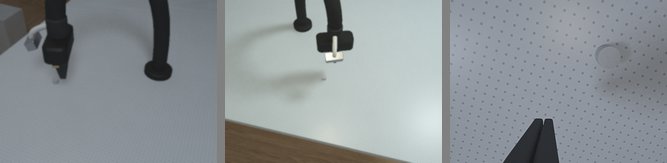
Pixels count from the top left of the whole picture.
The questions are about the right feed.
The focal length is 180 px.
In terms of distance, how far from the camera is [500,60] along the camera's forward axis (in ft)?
0.528

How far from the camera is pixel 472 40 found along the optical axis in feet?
0.514

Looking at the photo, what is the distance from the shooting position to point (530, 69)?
0.534 feet

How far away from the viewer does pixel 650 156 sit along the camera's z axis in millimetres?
189

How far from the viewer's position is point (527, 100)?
172 mm

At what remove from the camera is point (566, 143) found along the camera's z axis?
7.32 inches

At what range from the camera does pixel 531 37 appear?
15.4 centimetres

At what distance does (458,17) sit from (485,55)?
3.6 centimetres

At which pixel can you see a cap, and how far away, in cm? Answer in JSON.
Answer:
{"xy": [607, 56], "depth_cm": 14.3}

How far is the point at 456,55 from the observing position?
161 millimetres

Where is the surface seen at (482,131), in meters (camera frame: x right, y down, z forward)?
(-0.075, 0.050, 0.184)

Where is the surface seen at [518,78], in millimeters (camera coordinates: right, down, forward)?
(-35, -2, 166)
